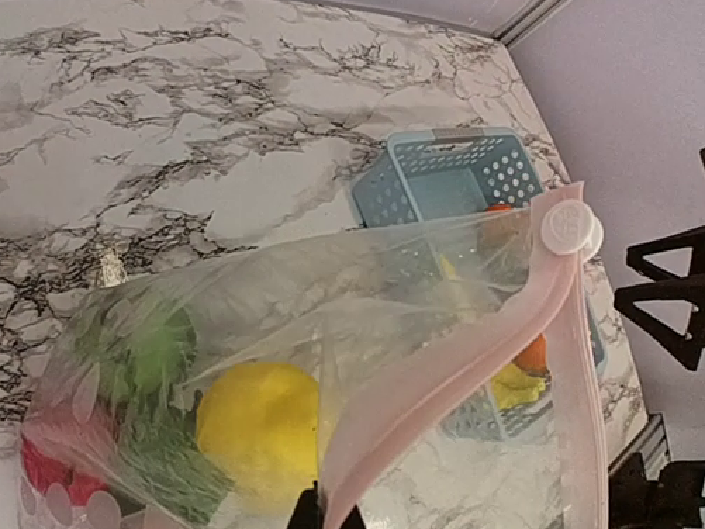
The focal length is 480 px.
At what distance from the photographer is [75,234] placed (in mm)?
326

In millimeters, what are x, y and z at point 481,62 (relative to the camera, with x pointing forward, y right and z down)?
(704, 212, -324)

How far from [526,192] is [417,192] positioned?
0.132 m

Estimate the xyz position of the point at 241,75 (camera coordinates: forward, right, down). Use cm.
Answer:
(45.4, -11.3, -19.5)

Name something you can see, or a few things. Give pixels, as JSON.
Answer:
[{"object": "green toy vegetable", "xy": [154, 343]}, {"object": "yellow toy pepper", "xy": [259, 428]}]

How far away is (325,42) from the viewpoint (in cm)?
53.2

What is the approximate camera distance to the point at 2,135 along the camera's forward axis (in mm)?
311

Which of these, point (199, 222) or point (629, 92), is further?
point (629, 92)

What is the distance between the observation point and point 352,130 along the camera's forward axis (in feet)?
1.657

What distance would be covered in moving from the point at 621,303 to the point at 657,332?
35 millimetres

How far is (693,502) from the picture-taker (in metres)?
0.414

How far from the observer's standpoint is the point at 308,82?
0.496 m

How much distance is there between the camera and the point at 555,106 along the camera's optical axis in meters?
0.752

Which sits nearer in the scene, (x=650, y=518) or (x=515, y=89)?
(x=650, y=518)

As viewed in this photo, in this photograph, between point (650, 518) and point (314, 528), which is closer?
point (314, 528)

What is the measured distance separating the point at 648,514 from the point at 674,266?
340 mm

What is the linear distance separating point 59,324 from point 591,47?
825 millimetres

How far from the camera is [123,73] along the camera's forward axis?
0.386 m
